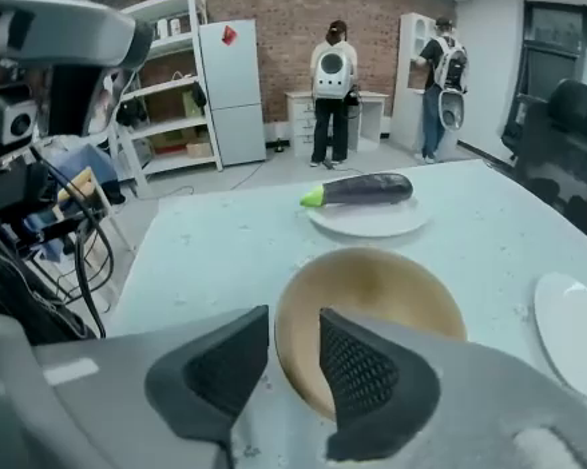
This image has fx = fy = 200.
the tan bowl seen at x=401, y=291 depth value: 14.2 cm
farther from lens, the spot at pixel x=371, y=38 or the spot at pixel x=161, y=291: the spot at pixel x=371, y=38
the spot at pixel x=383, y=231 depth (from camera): 21.9 cm
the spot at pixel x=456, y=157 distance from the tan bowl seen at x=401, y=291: 341.0 cm
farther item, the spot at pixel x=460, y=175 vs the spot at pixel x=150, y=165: the spot at pixel x=150, y=165
